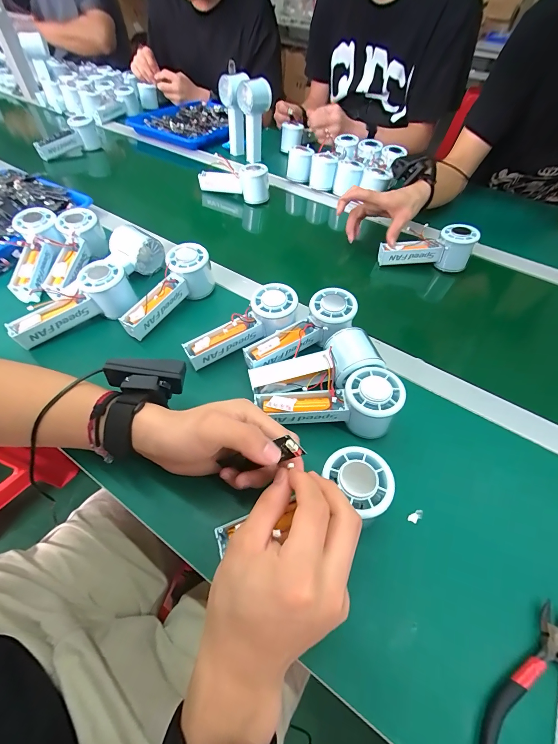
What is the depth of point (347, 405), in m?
0.30
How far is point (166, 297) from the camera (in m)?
0.40
